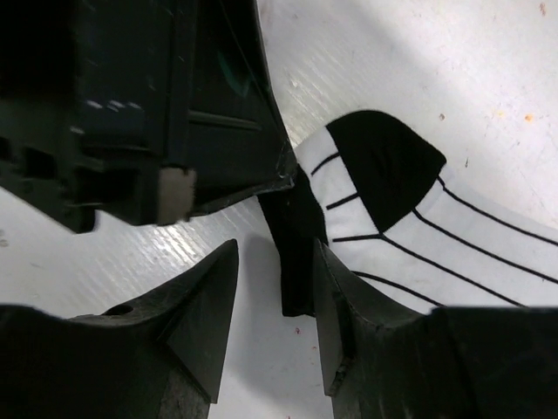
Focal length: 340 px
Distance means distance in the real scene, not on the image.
**Please give distance of the point at 514,56 from the point at 476,269. A rough figure will do.**
11 cm.

**Which has the larger distance to the camera, the point at 313,216 or the point at 160,326?**
The point at 313,216.

**Estimate depth: the point at 514,56. A rough figure will do.**
17 cm.

**Which of these is closer to the viewer: the point at 44,248 or the point at 35,199?**
The point at 35,199.

**How far off is the point at 507,186 from whoever took this picture? A rough figure will do.**
17 cm.

**i need the depth for the point at 476,269
A rough figure will do.**
16 cm.

**Measure the straight-line distance from the point at 160,326 to the point at 507,186. A rough figure will do.**
17 cm.

